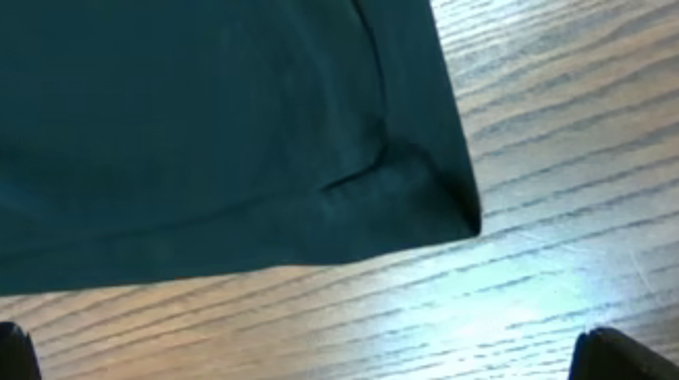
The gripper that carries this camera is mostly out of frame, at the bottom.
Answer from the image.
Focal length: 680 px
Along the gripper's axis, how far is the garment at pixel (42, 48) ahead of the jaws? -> 206 millimetres
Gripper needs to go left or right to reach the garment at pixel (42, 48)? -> Left
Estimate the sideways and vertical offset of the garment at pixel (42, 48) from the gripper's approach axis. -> Left by 114 millimetres / down by 24 millimetres
